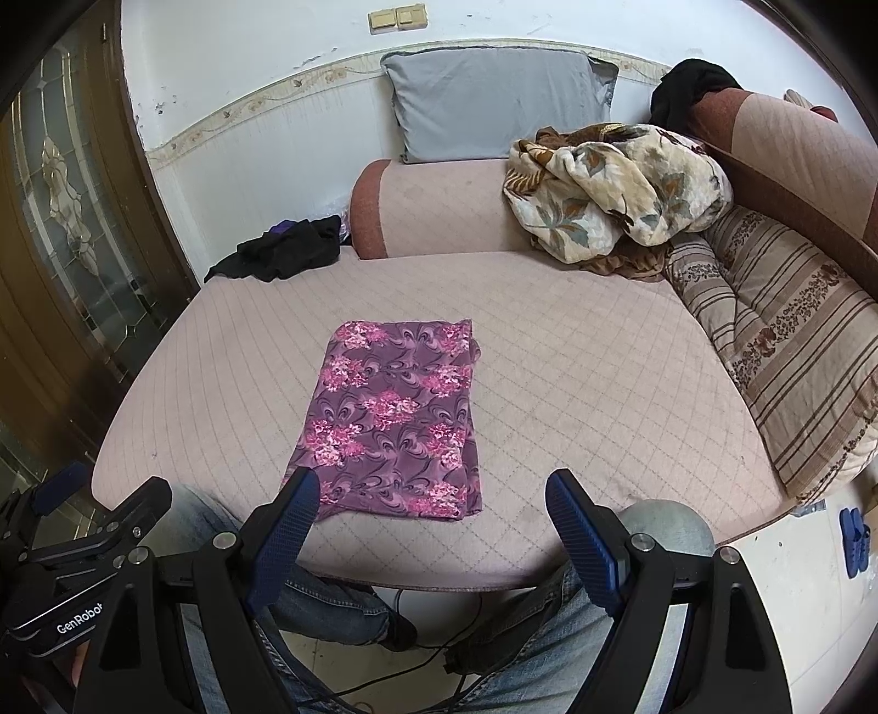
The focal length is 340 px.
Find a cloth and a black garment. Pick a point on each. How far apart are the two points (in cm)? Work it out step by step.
Cloth: at (388, 442), depth: about 38.1 cm
Black garment: at (309, 244), depth: about 75.1 cm
Gap across the image: about 47.6 cm
Depth gap = 75.1 - 38.1 = 37.0 cm
Distance = sqrt(gap across the image^2 + depth gap^2) = sqrt(47.6^2 + 37.0^2) = 60.3 cm
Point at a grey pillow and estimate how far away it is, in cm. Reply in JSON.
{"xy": [461, 102], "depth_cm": 66.1}
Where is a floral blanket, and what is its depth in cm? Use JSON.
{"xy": [647, 184], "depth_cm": 47.1}
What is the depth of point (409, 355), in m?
0.461
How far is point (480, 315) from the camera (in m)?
0.584
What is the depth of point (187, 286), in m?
1.046
